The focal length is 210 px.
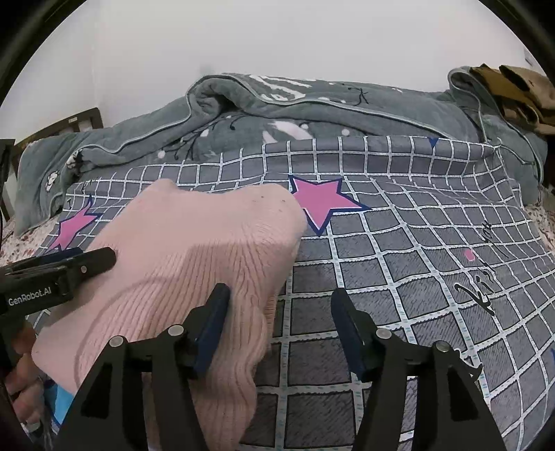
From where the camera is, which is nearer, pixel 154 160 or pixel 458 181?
pixel 458 181

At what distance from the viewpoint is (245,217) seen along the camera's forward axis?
0.173 meters

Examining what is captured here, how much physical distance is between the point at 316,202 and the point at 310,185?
1.75 inches

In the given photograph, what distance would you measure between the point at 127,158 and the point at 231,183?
11.22 inches

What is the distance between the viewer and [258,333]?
0.096 m

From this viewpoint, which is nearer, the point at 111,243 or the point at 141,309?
the point at 141,309

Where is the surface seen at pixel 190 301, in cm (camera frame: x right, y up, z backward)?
(-5.1, -3.6, -10.8)

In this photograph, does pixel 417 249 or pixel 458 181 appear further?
pixel 458 181

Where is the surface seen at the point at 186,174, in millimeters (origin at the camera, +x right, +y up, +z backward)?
(-180, 116, -361)

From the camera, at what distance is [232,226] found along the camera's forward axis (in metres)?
0.165

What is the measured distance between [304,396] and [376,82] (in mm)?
823

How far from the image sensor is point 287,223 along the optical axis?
16.2 centimetres

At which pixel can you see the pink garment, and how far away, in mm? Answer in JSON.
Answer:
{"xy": [194, 249], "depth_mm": 143}

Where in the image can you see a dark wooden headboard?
(59,128)

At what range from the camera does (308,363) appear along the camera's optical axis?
0.360 ft

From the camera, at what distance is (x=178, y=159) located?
382 mm

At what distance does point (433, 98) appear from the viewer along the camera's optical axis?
445 millimetres

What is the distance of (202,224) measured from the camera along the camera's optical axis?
6.73 inches

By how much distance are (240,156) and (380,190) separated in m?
0.238
